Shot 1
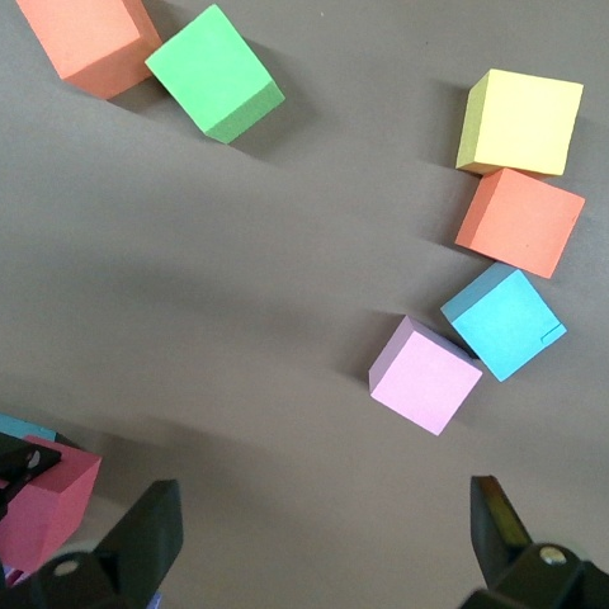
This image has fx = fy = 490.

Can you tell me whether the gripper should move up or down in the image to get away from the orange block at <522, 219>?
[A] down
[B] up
A
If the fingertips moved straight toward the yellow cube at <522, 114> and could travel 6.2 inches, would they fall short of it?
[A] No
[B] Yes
B
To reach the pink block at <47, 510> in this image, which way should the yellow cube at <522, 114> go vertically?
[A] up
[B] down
B
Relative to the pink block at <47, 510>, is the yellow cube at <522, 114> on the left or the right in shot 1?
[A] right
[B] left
A
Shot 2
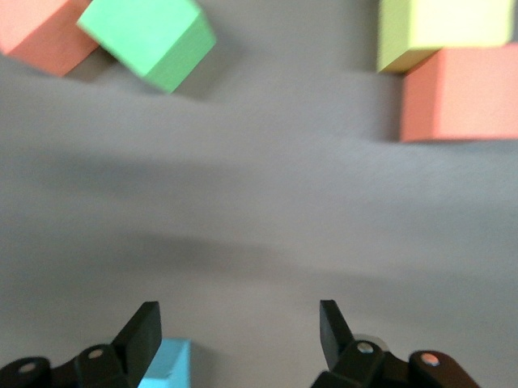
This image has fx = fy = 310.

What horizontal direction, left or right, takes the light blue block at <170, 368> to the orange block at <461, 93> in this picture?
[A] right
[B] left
A
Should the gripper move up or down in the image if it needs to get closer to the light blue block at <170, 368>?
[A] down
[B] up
A
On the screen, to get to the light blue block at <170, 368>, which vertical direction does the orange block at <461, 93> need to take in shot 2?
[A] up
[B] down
B
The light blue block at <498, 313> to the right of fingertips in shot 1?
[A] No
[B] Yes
B
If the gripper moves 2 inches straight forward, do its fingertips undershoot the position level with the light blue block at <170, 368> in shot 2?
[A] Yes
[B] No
A
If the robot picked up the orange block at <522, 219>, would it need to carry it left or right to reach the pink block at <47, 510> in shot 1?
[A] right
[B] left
B
